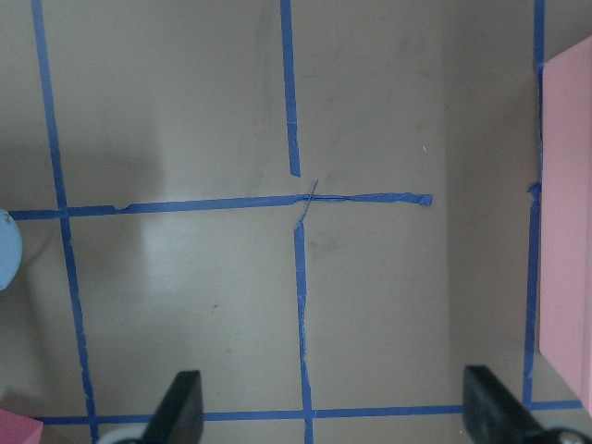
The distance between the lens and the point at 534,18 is 39.6 cm.
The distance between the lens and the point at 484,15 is 39.8 cm.
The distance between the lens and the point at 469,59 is 40.5 cm.
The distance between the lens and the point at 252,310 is 45.6 cm.
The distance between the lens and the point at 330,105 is 41.7 cm.
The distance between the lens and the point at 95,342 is 46.9 cm.
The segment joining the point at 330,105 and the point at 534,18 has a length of 20.3 cm.
